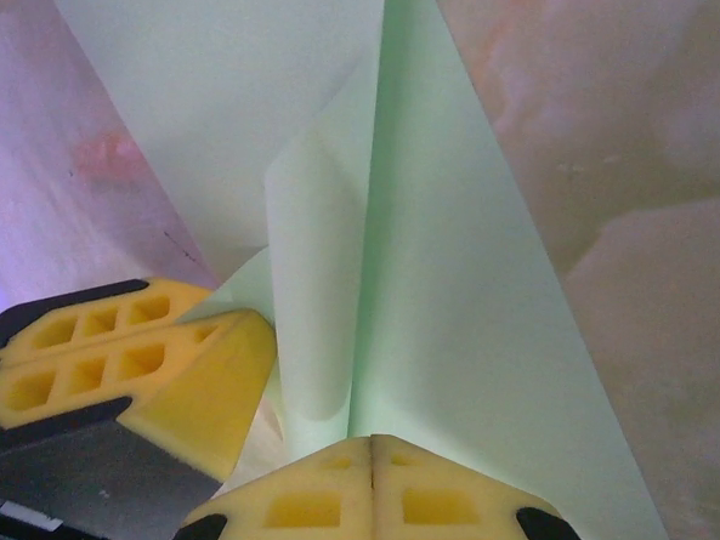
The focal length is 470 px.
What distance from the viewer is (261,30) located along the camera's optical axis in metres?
0.091

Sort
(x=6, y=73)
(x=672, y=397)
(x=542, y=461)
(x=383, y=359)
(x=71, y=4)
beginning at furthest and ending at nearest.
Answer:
(x=6, y=73)
(x=71, y=4)
(x=383, y=359)
(x=542, y=461)
(x=672, y=397)

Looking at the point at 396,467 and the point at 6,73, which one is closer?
the point at 396,467

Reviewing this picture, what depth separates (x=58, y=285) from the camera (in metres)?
0.314

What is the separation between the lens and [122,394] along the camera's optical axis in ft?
0.331

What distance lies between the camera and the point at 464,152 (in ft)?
0.234

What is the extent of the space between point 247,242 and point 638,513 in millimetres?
101

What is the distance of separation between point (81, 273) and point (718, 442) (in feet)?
0.927

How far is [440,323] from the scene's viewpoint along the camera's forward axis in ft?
0.288

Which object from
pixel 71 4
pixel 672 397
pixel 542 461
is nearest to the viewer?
pixel 672 397

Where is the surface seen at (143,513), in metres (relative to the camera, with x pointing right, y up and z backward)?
(-0.052, -0.059, -0.113)

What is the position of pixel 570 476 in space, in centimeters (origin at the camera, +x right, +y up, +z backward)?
(3.6, -3.6, -8.0)

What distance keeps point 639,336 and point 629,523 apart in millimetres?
35

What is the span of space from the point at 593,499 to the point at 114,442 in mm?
93

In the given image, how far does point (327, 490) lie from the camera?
0.232 ft

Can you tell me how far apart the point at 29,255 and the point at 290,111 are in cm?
34.4

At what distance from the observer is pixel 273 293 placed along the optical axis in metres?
0.110

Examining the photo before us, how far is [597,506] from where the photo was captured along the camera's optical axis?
0.078 metres

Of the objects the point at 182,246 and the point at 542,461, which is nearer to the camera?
the point at 542,461

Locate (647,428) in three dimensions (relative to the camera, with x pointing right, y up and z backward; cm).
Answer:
(4.2, -2.3, -6.7)

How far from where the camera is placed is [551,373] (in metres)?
0.075

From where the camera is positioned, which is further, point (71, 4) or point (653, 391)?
point (71, 4)
